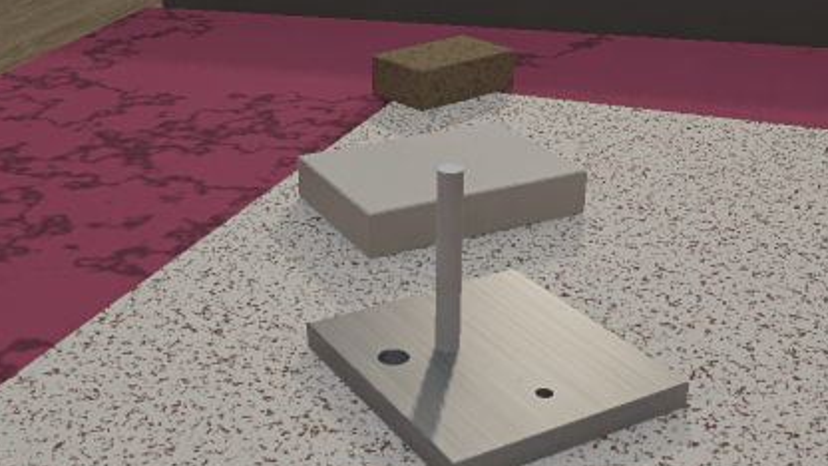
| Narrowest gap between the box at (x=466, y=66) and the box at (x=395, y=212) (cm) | 8.3 centimeters |
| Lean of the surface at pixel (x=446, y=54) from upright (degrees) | 89° |
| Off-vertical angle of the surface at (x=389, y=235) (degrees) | 0° |
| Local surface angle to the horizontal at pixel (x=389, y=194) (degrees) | 0° |
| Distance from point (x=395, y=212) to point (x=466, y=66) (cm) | 20.7 centimeters |
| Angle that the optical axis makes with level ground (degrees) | 24° |
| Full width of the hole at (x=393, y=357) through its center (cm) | 1.0 centimeters |
